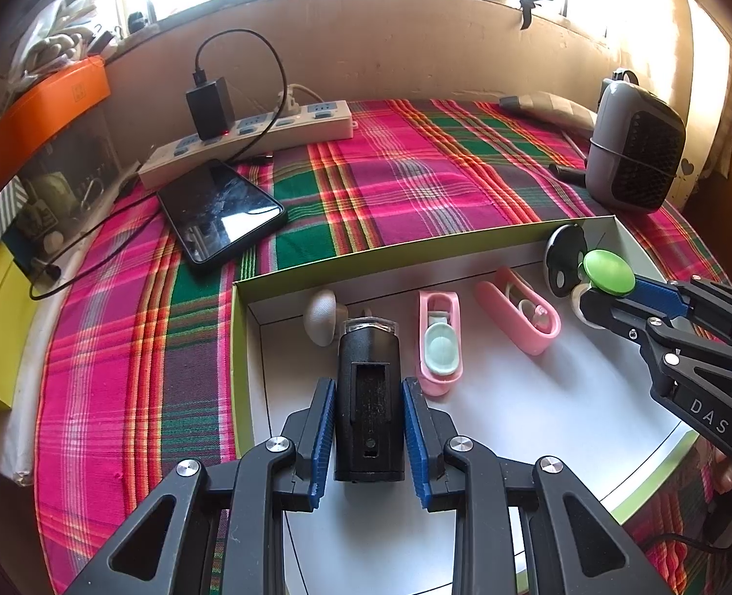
Operator: Depth order question: does point (168, 169) come after point (368, 393) going away from the camera? (yes/no)
Robot: yes
Operator: Quick one: point (473, 427) nearer the lens than point (305, 484)? (yes/no)
Robot: no
Operator: I'm trying to figure out if point (337, 543) or point (367, 214) is closer to the camera. Which?
Robot: point (337, 543)
Operator: What is the distance between the camera and point (490, 112)?
Robot: 364mm
